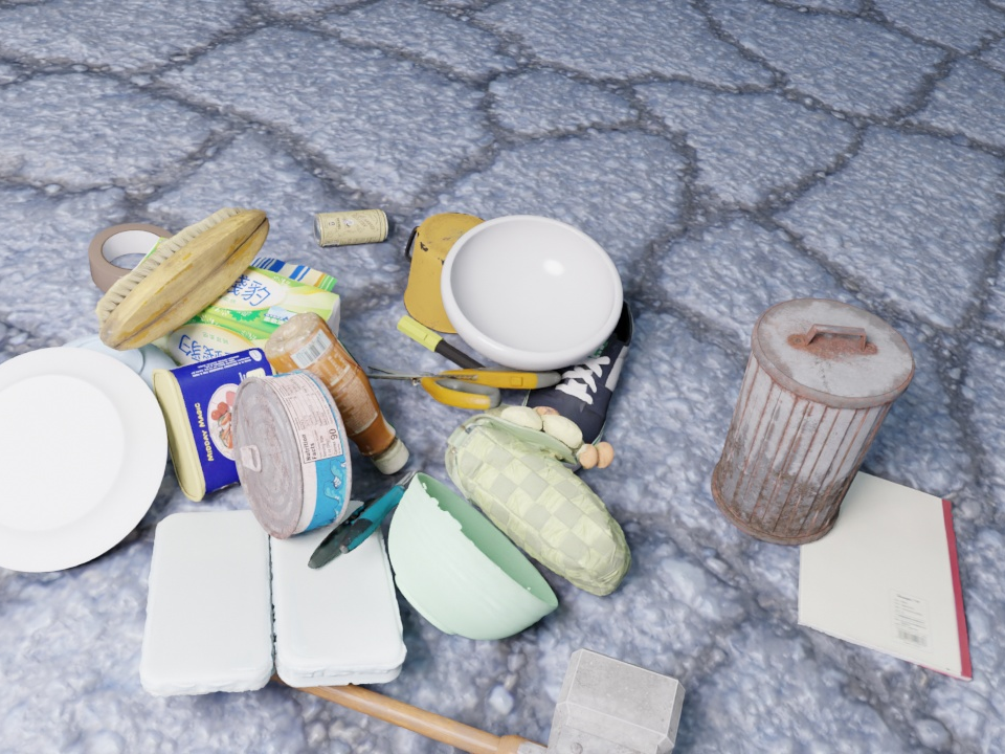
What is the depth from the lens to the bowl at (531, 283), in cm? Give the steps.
Opposite edges: (440, 292), (622, 292)
Real size parallel to the image plane ≈ 17.9 cm
Size in pixels = 622 - 440 = 182 px
Focal length ≈ 960 px
Distance from the camera = focal length * real size / size in pixels = 960 * 17.9 / 182 = 94.4 cm
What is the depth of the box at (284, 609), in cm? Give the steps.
Opposite edges: (145, 607), (399, 606)
Real size parallel to the image plane ≈ 19.6 cm
Size in pixels = sqrt((399 - 145)^2 + (607 - 606)^2) = 254 px
Distance from the camera = focal length * real size / size in pixels = 960 * 19.6 / 254 = 74.1 cm
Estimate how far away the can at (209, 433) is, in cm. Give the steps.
Opposite edges: (208, 360), (236, 482)
Real size parallel to the image plane ≈ 10.9 cm
Size in pixels = sqrt((236 - 208)^2 + (482 - 360)^2) = 125 px
Distance from the camera = focal length * real size / size in pixels = 960 * 10.9 / 125 = 83.7 cm
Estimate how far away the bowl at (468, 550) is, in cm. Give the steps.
Opposite edges: (413, 477), (554, 610)
Real size parallel to the image plane ≈ 15.3 cm
Size in pixels = sqrt((554 - 413)^2 + (610 - 477)^2) = 194 px
Distance from the camera = focal length * real size / size in pixels = 960 * 15.3 / 194 = 75.7 cm
